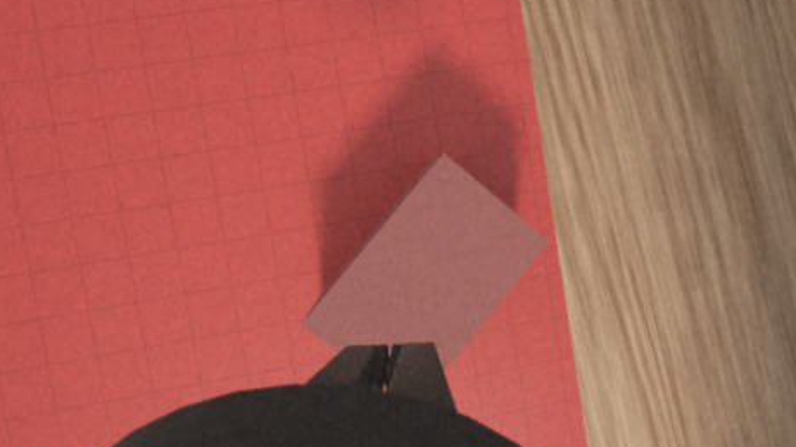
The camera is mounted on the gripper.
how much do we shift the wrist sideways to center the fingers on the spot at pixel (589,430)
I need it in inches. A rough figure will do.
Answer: Right 3in.
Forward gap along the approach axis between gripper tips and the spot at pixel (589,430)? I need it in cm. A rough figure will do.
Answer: 11cm.
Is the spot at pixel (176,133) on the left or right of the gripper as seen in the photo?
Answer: Left.
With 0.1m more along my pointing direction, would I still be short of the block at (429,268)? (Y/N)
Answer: N.
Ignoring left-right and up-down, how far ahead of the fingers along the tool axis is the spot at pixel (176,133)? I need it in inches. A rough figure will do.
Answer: 5in.
